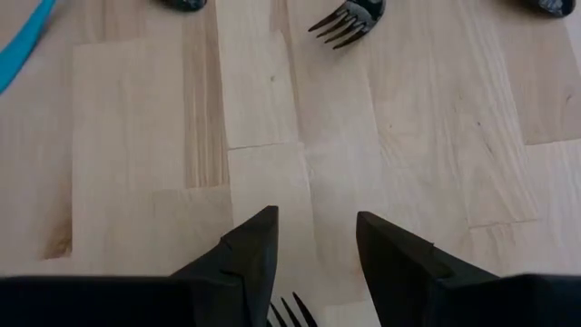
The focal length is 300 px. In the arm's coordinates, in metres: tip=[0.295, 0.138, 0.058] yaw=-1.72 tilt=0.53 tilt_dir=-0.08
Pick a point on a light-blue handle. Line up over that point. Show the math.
Light-blue handle: pixel (14, 54)
Going straight down, the gripper lands at: (314, 214)
Error right in the image ≈ -0.185 m
Error up in the image ≈ 0.097 m
Image right, in the arm's axes = (cos(yaw), sin(yaw)) = (cos(-1.72), sin(-1.72)) = (-0.149, -0.989)
Image up, in the arm's axes = (-sin(yaw), cos(yaw)) = (0.989, -0.149)
Move = error right × image right + error up × image up = -0.185 × (-0.149, -0.989) + 0.097 × (0.989, -0.149) = (0.123, 0.169) m
Target = tip + move = (0.295, 0.138) + (0.123, 0.169) = (0.418, 0.307) m
Length of the move = √(0.123² + 0.169²) = 0.209 m
Lined up already (within 0.02 m)? 0.209 ≥ 0.02, so no
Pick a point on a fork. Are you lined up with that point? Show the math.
Fork: pixel (358, 14)
Going straight down, the gripper lands at: (314, 214)
Error right in the image ≈ 0.029 m
Error up in the image ≈ 0.125 m
Image right, in the arm's axes = (cos(yaw), sin(yaw)) = (cos(-1.72), sin(-1.72)) = (-0.149, -0.989)
Image up, in the arm's axes = (-sin(yaw), cos(yaw)) = (0.989, -0.149)
Move = error right × image right + error up × image up = 0.029 × (-0.149, -0.989) + 0.125 × (0.989, -0.149) = (0.119, -0.047) m
Target = tip + move = (0.295, 0.138) + (0.119, -0.047) = (0.414, 0.091) m
Length of the move = √(0.119² + (-0.047)²) = 0.128 m
Lined up (within 0.02 m)? 0.128 ≥ 0.02, so no
